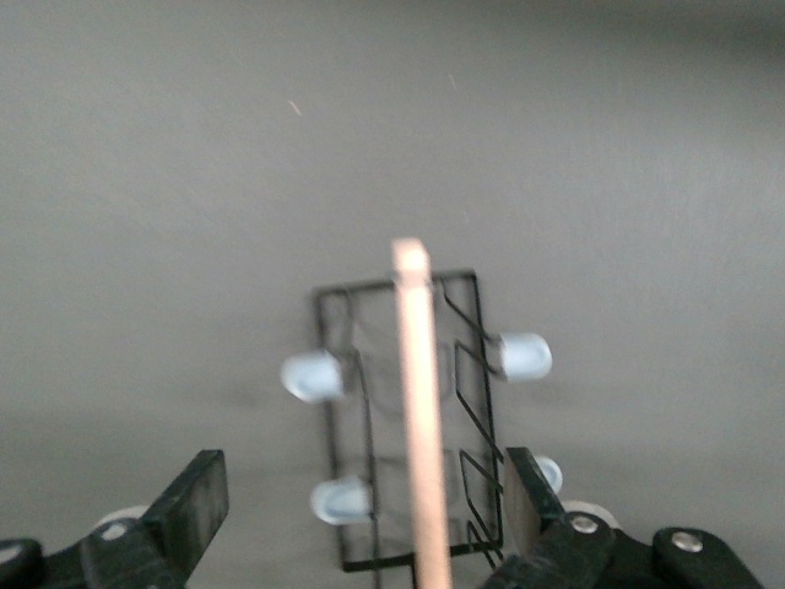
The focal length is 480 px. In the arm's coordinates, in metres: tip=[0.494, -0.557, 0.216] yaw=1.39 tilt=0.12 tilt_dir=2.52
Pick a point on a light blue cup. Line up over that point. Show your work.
Light blue cup: at (528, 361)
Where the gripper would land: (370, 382)
Offset right in the image ≈ 0.132 m
Offset up in the image ≈ 0.014 m
Image right, in the arm's axes = (cos(yaw), sin(yaw)) = (cos(1.39), sin(1.39)) = (0.180, 0.984)
Image up, in the arm's axes = (-sin(yaw), cos(yaw)) = (-0.984, 0.180)
Move = offset right × image right + offset up × image up = 0.132 × (0.180, 0.984) + 0.014 × (-0.984, 0.180) = (0.010, 0.132) m
Goal = tip + move = (0.494, -0.557) + (0.010, 0.132) = (0.504, -0.425) m
Length of the move = √(0.010² + 0.132²) = 0.132 m
Lined up already (within 0.02 m)? 0.132 ≥ 0.02, so no
